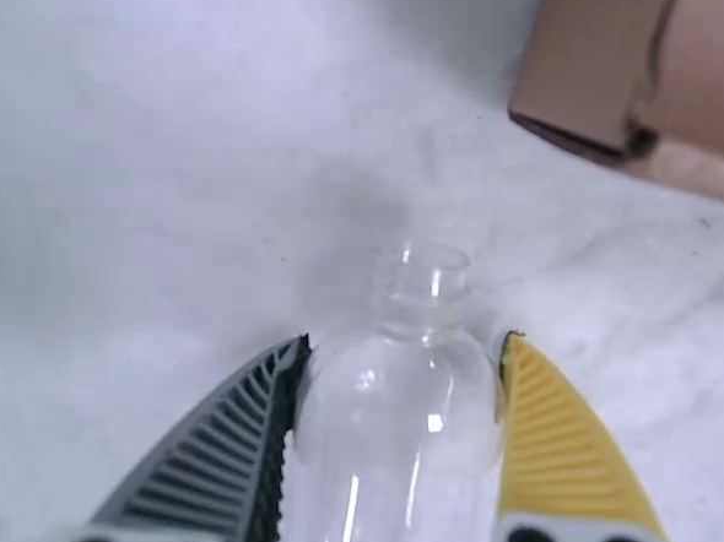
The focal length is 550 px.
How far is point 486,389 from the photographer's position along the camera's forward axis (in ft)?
0.390

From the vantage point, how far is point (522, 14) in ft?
0.344

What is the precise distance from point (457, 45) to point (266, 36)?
3.7cm

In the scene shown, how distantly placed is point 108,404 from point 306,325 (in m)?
0.053

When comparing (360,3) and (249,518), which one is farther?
(360,3)

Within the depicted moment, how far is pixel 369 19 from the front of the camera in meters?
0.106

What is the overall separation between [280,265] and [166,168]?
1.22 inches

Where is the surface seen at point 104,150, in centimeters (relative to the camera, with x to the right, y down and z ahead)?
(-5.3, -2.5, 11.5)

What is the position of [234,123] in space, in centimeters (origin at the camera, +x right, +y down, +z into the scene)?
(-2.6, -3.0, 11.3)

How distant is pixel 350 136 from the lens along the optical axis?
11.3 centimetres

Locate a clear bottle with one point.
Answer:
(400, 427)

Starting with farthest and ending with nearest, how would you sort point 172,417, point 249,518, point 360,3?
point 172,417
point 360,3
point 249,518

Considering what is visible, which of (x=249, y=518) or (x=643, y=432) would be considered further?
(x=643, y=432)

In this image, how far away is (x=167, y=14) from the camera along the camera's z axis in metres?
0.106

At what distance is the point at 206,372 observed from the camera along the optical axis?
13.3 cm

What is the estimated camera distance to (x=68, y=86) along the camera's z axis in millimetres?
111

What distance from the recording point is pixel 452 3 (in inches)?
4.12

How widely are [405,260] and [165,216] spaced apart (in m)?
0.052
